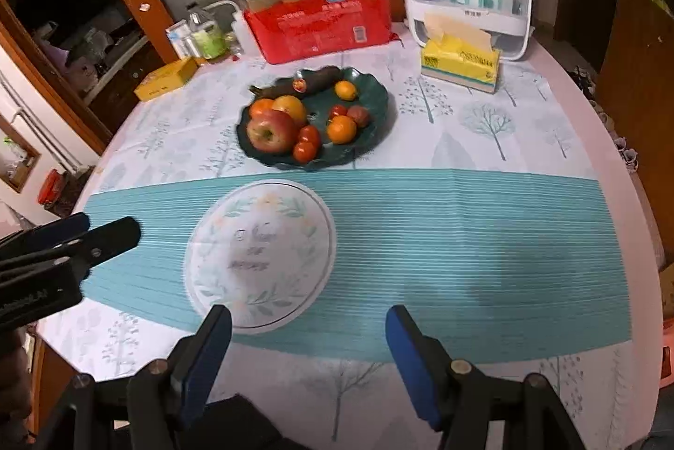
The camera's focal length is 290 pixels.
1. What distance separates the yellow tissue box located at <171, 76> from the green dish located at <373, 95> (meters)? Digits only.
0.550
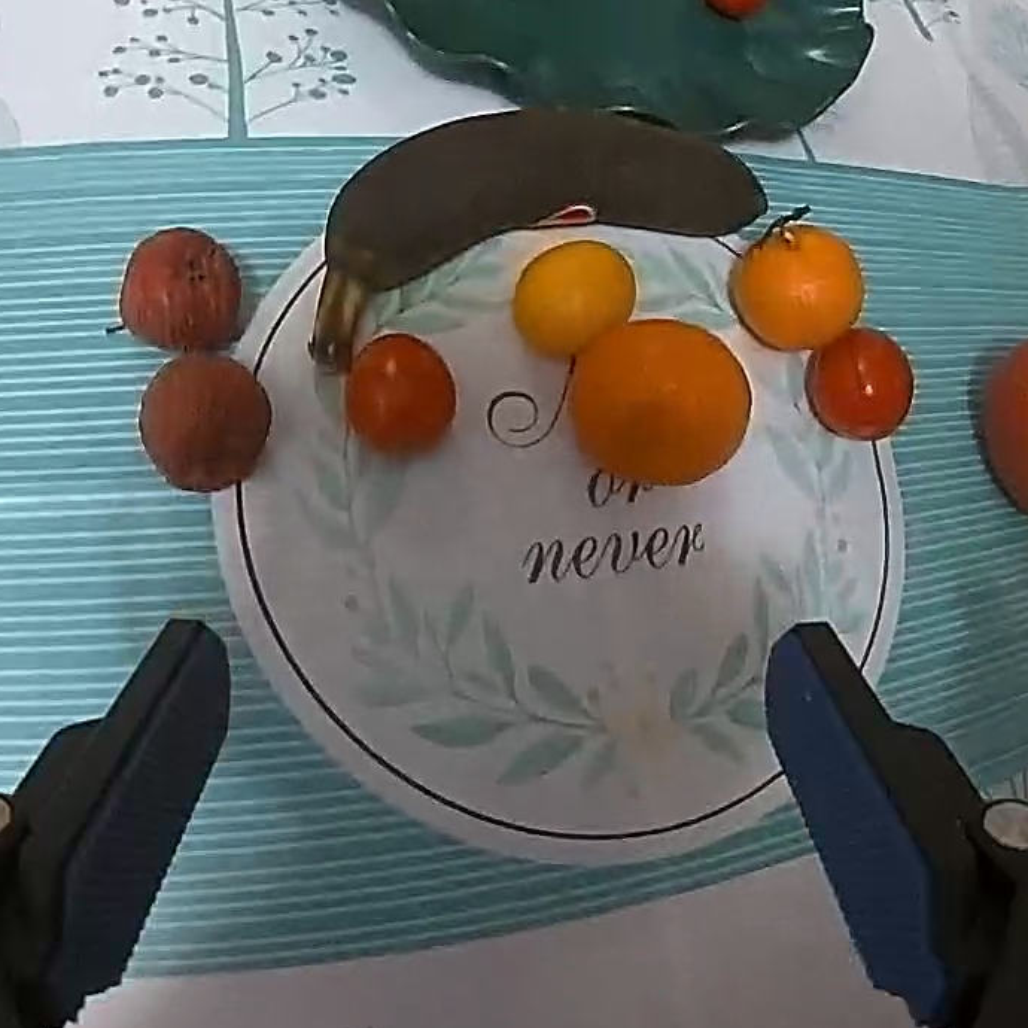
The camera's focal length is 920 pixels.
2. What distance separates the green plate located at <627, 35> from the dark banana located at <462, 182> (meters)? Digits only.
0.122
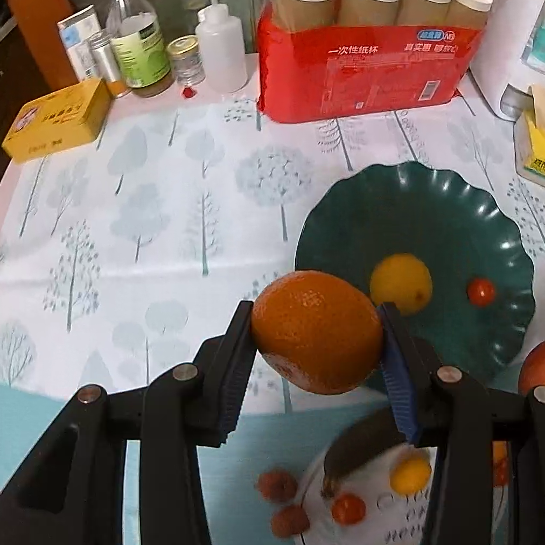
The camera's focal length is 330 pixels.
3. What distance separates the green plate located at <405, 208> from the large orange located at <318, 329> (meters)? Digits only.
0.267
